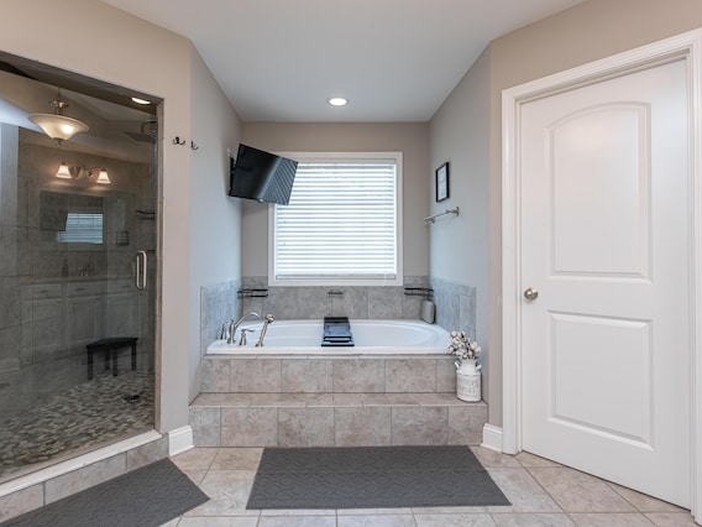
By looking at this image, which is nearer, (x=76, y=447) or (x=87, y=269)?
(x=76, y=447)

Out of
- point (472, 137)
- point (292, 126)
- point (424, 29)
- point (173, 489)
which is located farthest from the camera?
point (292, 126)

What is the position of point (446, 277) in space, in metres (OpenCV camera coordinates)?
(0.77, 0.12, 2.91)

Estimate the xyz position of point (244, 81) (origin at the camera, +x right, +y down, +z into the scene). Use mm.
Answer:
(-786, -1330, 2543)

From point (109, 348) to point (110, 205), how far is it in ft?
2.98

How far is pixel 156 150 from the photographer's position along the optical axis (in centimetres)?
199

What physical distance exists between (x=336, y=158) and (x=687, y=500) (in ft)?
10.4

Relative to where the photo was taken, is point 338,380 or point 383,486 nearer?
point 383,486

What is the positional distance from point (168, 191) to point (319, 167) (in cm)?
171

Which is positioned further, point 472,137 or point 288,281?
point 288,281

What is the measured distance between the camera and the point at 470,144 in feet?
7.93

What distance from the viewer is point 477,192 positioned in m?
2.30

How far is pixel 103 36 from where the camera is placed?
1.74 m

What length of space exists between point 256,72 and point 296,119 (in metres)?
0.85

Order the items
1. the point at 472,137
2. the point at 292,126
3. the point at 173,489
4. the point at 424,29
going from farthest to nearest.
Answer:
the point at 292,126
the point at 472,137
the point at 424,29
the point at 173,489

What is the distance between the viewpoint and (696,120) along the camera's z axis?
5.13 feet

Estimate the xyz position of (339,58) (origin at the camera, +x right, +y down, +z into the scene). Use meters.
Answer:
(-0.08, -1.32, 2.28)

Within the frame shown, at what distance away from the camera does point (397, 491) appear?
1.72 m

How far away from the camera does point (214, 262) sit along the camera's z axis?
2510 millimetres

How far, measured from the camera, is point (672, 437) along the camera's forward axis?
168 centimetres

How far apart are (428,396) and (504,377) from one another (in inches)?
19.2

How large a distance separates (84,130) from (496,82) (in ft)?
7.88

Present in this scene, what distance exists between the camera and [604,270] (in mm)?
1837
